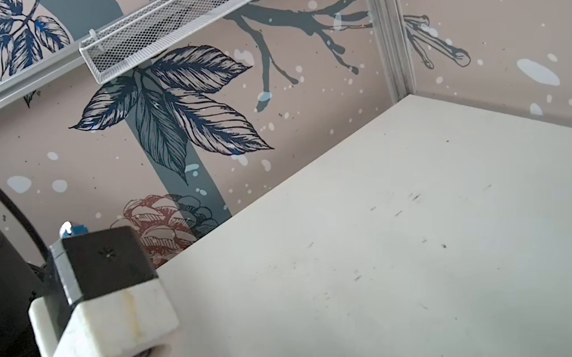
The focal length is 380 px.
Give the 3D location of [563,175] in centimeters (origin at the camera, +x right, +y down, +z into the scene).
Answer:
(33.7, -0.3, 50.6)

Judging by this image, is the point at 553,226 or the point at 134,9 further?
the point at 134,9

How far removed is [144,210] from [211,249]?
158mm

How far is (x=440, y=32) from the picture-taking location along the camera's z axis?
2.375 ft

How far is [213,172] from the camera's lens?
741 millimetres

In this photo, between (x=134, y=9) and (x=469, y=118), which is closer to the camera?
(x=134, y=9)

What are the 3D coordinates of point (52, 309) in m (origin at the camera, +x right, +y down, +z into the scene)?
(-0.082, 0.043, 0.124)

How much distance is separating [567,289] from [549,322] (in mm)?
40

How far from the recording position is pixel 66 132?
596 millimetres

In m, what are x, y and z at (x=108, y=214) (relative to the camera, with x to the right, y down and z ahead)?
(-0.332, 0.062, 0.669)

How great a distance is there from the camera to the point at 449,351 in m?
0.39

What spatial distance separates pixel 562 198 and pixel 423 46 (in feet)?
1.31

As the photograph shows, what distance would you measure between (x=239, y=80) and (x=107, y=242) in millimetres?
612

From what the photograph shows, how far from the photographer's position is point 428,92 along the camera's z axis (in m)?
0.83

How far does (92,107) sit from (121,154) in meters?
0.09

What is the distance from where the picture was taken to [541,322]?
383mm

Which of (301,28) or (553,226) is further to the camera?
(301,28)

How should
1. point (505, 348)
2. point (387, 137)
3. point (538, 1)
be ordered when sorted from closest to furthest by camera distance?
point (505, 348)
point (538, 1)
point (387, 137)

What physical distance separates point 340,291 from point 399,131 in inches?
13.63

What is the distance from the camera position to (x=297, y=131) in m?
0.80

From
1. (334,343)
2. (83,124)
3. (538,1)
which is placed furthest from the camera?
(83,124)

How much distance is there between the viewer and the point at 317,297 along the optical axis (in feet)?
1.62

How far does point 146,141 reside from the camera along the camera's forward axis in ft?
2.17
